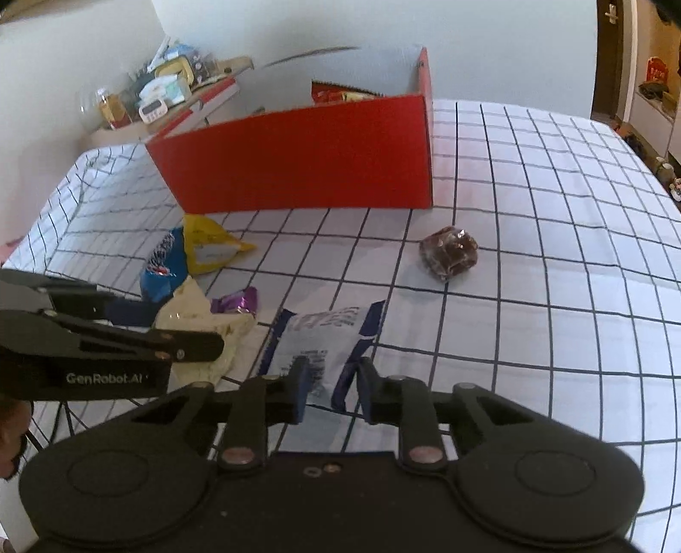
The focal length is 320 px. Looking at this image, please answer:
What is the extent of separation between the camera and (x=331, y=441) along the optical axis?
0.533 ft

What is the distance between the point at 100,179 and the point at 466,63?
114.5 cm

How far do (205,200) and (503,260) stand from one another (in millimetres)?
298

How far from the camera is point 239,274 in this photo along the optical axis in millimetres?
265

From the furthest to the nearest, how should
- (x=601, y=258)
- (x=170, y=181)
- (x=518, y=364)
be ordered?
(x=170, y=181) > (x=601, y=258) > (x=518, y=364)

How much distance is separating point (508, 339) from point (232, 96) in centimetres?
45.3

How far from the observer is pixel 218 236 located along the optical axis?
25.7cm

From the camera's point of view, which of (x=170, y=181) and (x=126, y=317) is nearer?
(x=126, y=317)

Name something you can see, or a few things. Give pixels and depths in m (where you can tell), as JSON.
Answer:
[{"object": "white-and-navy packet", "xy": [323, 340]}, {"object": "tabletop", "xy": [533, 297], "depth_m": 0.193}]

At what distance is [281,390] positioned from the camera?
0.093 meters

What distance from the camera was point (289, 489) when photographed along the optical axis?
47 millimetres

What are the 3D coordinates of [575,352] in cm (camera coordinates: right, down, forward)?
(15.2, 4.7, 16.0)

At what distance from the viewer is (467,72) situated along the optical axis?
87.6 centimetres

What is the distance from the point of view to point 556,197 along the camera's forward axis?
25.2 centimetres

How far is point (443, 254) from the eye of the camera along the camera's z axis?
0.204 m

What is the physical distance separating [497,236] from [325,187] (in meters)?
0.153

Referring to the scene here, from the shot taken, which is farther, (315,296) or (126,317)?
(315,296)

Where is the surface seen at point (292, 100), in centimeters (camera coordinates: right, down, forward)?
(-6.9, -25.6, 41.0)
